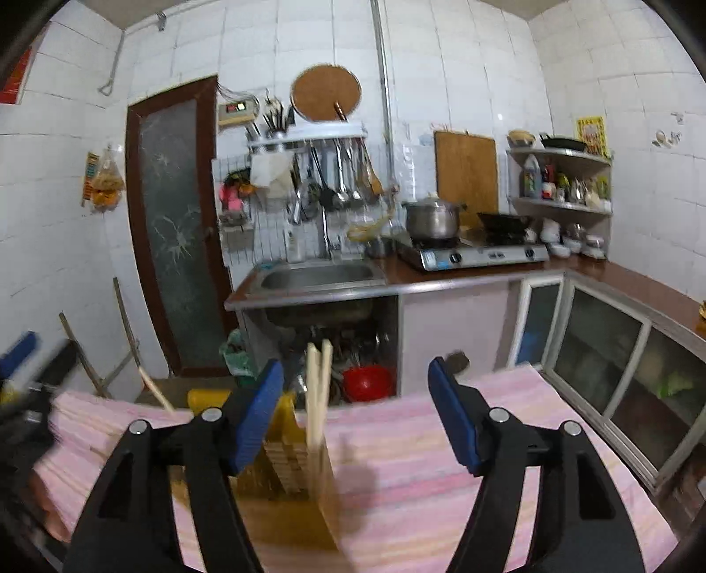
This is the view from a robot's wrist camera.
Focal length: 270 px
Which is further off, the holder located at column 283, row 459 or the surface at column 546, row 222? surface at column 546, row 222
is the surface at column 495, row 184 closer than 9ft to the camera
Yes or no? yes
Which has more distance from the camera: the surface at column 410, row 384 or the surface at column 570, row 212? surface at column 570, row 212
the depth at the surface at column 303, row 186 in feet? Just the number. 3.9
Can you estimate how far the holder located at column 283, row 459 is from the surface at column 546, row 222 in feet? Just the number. 6.3
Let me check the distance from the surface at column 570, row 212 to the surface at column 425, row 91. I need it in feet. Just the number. 4.0
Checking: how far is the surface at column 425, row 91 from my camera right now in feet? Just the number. 4.0
